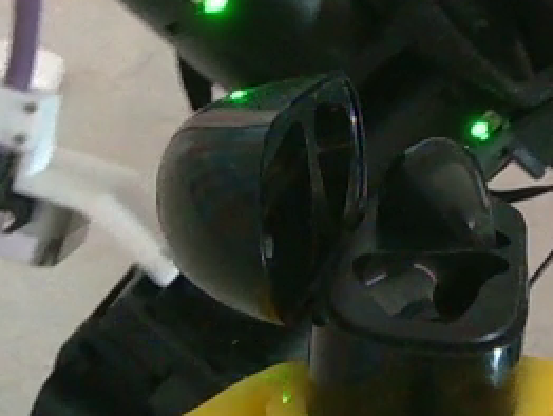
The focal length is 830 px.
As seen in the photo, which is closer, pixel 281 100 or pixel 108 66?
pixel 281 100

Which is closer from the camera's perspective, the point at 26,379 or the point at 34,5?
the point at 34,5

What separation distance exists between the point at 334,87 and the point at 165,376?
14.8 centimetres

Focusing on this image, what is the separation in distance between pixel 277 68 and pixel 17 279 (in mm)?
245

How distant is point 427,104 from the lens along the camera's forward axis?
0.230m

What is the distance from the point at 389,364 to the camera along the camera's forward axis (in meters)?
0.073

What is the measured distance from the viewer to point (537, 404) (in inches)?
3.04

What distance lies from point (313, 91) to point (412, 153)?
0.014 m

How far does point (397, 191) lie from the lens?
0.092 m

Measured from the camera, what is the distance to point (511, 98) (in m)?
0.208

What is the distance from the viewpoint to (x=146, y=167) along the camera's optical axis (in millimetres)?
490

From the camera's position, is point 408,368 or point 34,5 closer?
point 408,368

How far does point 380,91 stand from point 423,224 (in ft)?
0.484

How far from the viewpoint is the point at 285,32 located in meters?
0.205

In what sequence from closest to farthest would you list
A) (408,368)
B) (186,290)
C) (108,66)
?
(408,368), (186,290), (108,66)

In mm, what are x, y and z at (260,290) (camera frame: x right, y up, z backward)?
(-1, -7, -78)

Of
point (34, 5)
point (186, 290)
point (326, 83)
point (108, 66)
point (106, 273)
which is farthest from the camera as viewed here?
point (108, 66)

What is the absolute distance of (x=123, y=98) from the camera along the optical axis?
1.729 feet

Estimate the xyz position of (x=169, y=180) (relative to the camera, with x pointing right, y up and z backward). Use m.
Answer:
(-0.010, 0.003, -0.082)

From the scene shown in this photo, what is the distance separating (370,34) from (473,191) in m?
0.130

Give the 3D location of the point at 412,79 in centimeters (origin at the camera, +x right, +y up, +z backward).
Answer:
(3.8, 3.6, -23.0)

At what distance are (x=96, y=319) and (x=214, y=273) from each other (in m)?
0.171

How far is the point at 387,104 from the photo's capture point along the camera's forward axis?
9.13 inches
